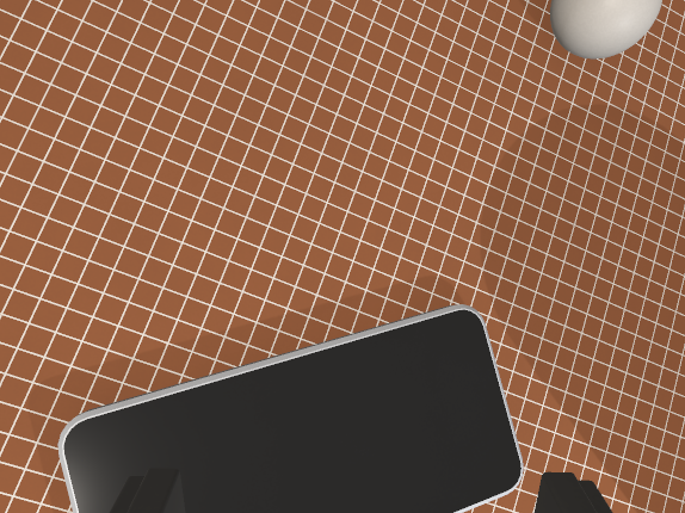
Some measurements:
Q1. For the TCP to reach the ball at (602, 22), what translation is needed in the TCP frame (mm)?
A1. 91 right, 95 up, 132 forward

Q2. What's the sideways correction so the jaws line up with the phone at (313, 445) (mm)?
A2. 12 left

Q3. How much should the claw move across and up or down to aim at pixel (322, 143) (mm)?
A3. 10 left, 54 up

